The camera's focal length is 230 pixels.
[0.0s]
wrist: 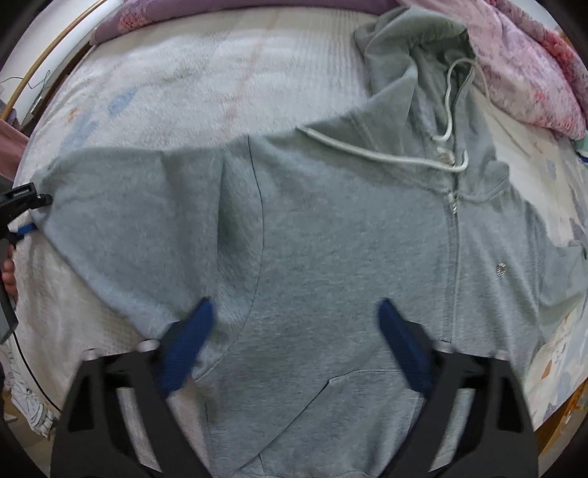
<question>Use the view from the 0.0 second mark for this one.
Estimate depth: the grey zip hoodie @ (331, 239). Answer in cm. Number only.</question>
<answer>17.2</answer>
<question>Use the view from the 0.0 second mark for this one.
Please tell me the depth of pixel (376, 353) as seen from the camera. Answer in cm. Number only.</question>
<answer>15.7</answer>
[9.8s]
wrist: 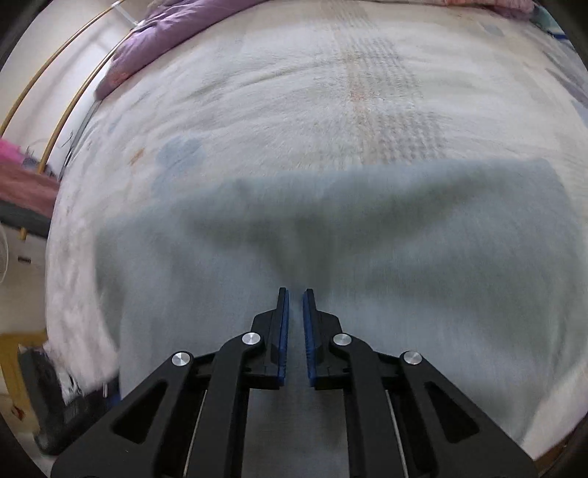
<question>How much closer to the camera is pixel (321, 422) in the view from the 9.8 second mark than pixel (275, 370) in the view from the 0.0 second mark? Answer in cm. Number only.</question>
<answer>6.4</answer>
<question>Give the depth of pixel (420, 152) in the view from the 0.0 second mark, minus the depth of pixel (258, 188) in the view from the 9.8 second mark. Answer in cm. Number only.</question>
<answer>5.3</answer>
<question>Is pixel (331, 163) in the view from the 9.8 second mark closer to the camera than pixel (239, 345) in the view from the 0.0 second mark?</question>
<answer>yes</answer>
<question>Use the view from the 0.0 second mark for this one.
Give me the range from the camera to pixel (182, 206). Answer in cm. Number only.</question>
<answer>17.3</answer>
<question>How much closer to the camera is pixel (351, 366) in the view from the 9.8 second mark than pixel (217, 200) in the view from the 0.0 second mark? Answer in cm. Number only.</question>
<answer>11.0</answer>
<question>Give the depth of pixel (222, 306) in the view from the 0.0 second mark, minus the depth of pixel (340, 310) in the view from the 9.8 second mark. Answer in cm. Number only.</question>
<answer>5.4</answer>
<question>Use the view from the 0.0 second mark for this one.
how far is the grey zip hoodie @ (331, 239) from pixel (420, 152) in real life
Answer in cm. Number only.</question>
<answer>13.5</answer>
